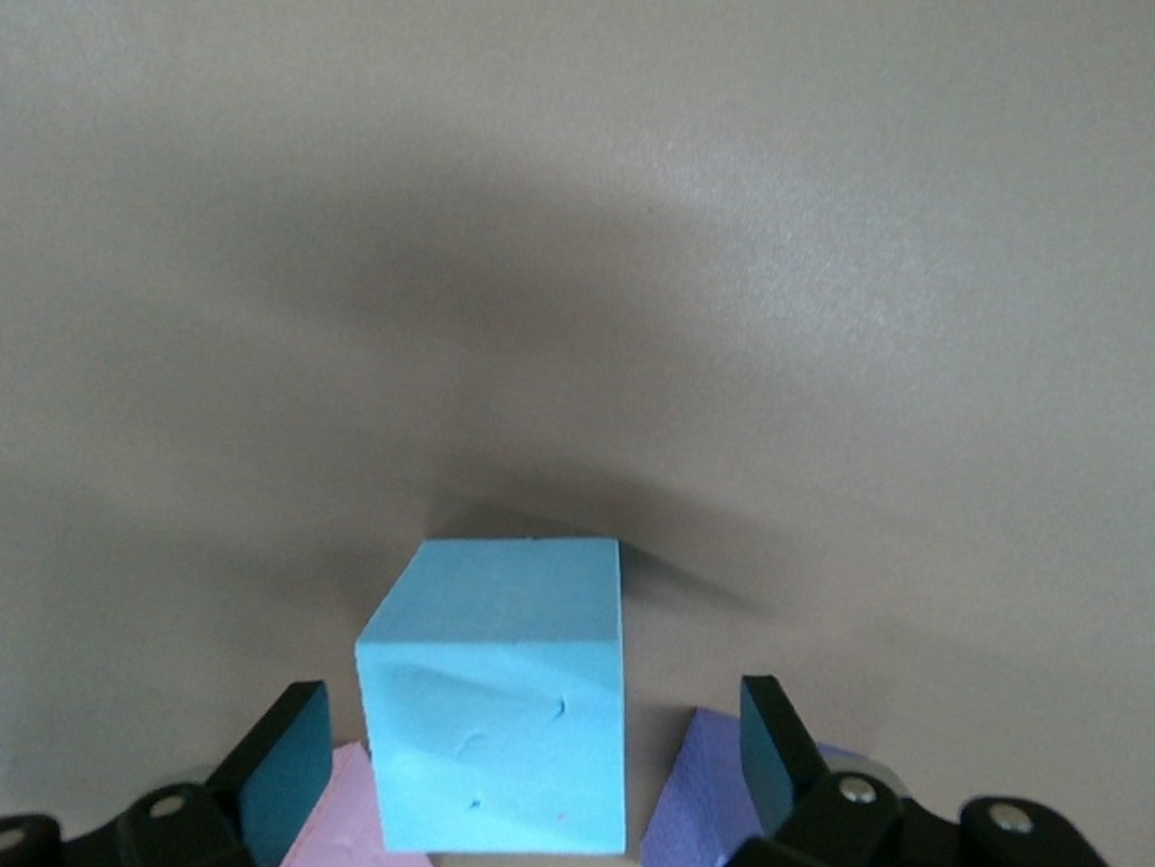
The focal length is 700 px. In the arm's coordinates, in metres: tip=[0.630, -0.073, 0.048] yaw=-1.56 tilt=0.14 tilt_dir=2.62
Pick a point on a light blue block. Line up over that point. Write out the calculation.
Light blue block: at (491, 649)
Spot straight below the gripper: (535, 690)
Error right in the image ≈ -0.010 m
Error up in the image ≈ 0.012 m
Image right, in the arm's axes = (cos(yaw), sin(yaw)) = (cos(-1.56), sin(-1.56)) = (0.011, -1.000)
Image up, in the arm's axes = (-sin(yaw), cos(yaw)) = (1.000, 0.011)
Move = error right * image right + error up * image up = -0.010 * (0.011, -1.000) + 0.012 * (1.000, 0.011) = (0.012, 0.010) m
Target = tip + move = (0.630, -0.073) + (0.012, 0.010) = (0.642, -0.063) m
Distance to move = sqrt(0.012^2 + 0.010^2) = 0.016 m
Lined up before the move (within 0.02 m)? 0.016 < 0.02, so yes
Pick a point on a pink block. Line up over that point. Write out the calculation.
Pink block: at (343, 826)
Spot straight below the gripper: (535, 690)
Error right in the image ≈ -0.066 m
Error up in the image ≈ -0.069 m
Image right, in the arm's axes = (cos(yaw), sin(yaw)) = (cos(-1.56), sin(-1.56)) = (0.011, -1.000)
Image up, in the arm's axes = (-sin(yaw), cos(yaw)) = (1.000, 0.011)
Move = error right * image right + error up * image up = -0.066 * (0.011, -1.000) + (-0.069) * (1.000, 0.011) = (-0.070, 0.065) m
Target = tip + move = (0.630, -0.073) + (-0.070, 0.065) = (0.560, -0.008) m
Distance to move = sqrt((-0.070)^2 + 0.065^2) = 0.096 m
Lined up before the move (within 0.02 m)? 0.096 >= 0.02, so no
